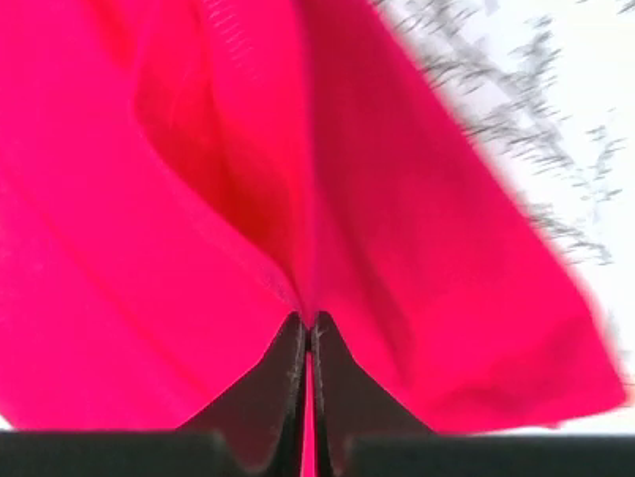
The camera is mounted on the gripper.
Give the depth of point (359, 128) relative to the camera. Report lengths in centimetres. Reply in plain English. Looking through the camera, point (359, 128) is about 19.0 centimetres away.
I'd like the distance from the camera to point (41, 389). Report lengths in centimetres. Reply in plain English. The camera is separated from point (41, 389) by 23.8 centimetres.
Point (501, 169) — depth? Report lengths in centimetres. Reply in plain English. Looking through the camera, point (501, 169) is about 19.4 centimetres away.
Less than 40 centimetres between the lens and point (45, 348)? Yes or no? Yes.
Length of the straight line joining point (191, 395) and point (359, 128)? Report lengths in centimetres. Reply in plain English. A string stretched from point (191, 395) to point (359, 128) would measure 11.9 centimetres.
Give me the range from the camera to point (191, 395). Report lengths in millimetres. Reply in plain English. Point (191, 395) has a depth from the camera of 233 millimetres.
